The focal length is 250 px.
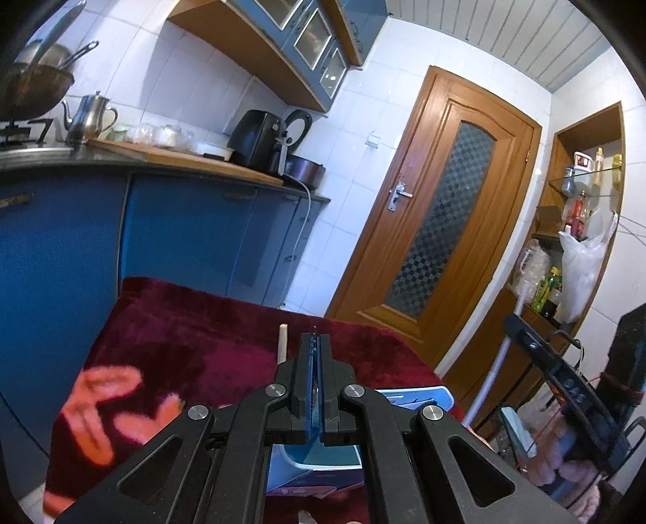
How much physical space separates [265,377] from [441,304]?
1.401 metres

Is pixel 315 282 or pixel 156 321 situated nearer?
pixel 156 321

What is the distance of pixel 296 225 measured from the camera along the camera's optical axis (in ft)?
4.098

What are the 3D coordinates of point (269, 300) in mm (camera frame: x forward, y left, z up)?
(1419, 274, -143)

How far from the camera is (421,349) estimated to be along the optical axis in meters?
1.508

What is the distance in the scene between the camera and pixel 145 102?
0.581m

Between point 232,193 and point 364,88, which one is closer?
point 232,193

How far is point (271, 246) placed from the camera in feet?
3.616

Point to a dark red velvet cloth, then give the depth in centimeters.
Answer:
[194, 323], 33.2 centimeters

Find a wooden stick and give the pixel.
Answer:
(283, 343)

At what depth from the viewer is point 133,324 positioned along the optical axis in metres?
0.265

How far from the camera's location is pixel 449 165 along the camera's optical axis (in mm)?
1212

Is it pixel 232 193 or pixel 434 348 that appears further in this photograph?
pixel 434 348

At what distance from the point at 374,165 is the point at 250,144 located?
2.505 feet

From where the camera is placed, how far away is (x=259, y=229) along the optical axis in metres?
0.921

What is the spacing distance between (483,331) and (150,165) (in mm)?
1605

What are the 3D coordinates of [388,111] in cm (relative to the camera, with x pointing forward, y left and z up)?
(124.2, -43.4, 101.2)

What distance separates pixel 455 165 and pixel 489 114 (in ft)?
1.561

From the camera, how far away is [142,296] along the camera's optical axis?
12.63 inches
